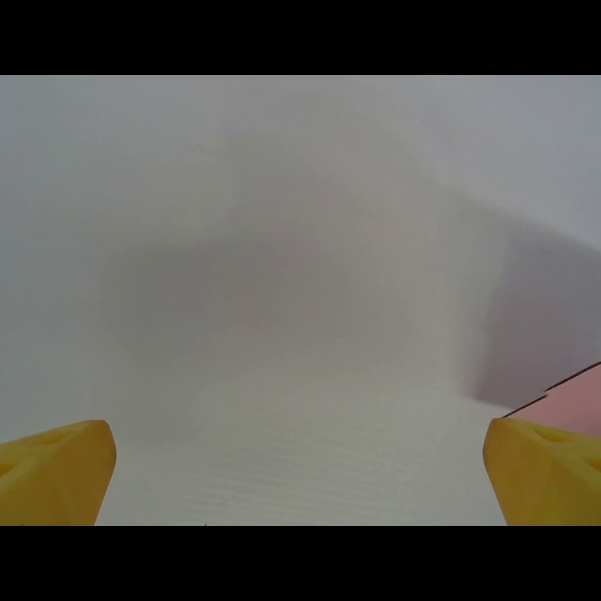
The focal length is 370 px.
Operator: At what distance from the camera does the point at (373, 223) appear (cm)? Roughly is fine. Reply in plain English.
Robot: The distance from the camera to the point at (373, 223) is 20 centimeters.
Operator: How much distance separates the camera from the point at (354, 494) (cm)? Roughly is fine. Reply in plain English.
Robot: The distance from the camera to the point at (354, 494) is 17 centimeters.
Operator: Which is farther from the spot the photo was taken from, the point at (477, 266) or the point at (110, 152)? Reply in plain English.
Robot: As for the point at (477, 266) and the point at (110, 152), the farther away is the point at (477, 266).
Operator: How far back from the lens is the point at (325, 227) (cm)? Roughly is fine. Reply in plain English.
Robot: In this image, the depth of the point at (325, 227) is roughly 19 centimeters.
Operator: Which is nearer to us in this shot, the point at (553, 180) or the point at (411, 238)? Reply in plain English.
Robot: Between the point at (411, 238) and the point at (553, 180), the nearer to the camera turns out to be the point at (411, 238).
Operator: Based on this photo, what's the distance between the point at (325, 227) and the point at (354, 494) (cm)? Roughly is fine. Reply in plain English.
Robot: Taking depth into account, the point at (325, 227) and the point at (354, 494) are 13 centimeters apart.
